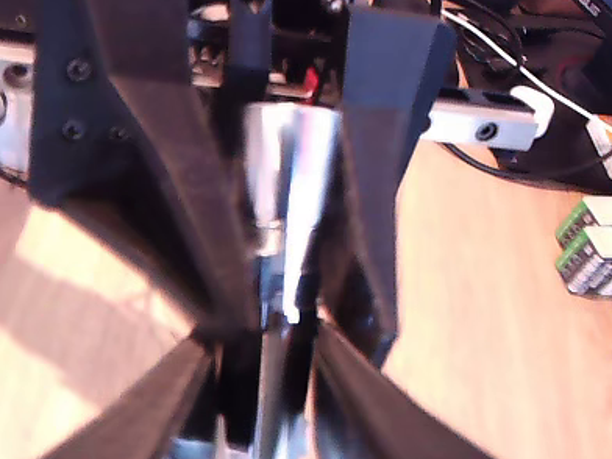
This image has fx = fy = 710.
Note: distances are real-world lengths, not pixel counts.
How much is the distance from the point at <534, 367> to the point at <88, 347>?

32.4 cm

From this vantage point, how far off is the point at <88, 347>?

45.7 cm

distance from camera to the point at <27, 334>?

45.1 cm

